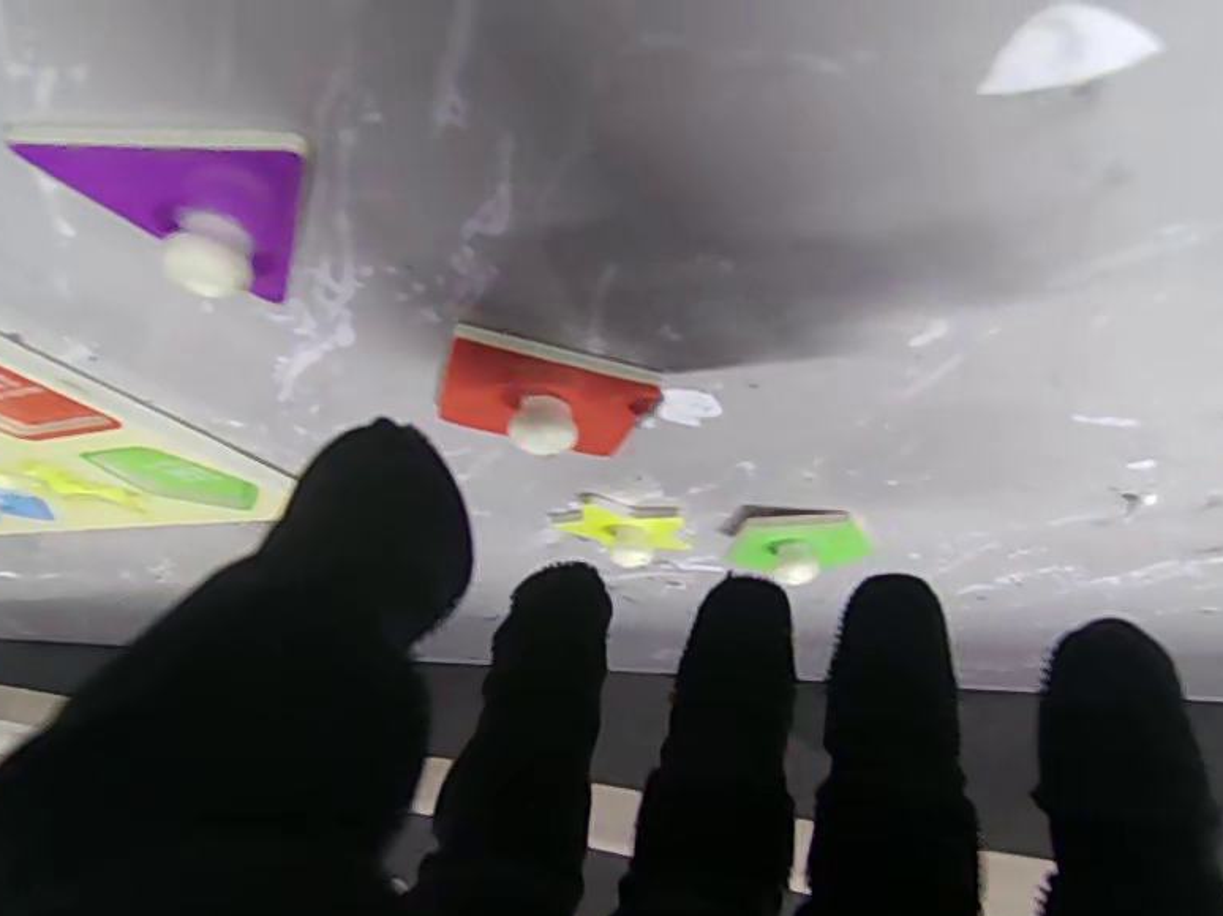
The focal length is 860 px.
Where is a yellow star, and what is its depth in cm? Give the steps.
Pixel: (637, 531)
Edge pixels: (551, 522), (686, 542)
Apparent size = √((686 - 551)² + (542 - 522)²) = 136 px
True size ≈ 4.2 cm
Depth = focal length × true size / apparent size = 860 × 4.2 / 136 = 26.6 cm
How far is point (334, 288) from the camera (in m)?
0.156
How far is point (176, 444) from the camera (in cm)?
23.8
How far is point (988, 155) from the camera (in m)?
0.109
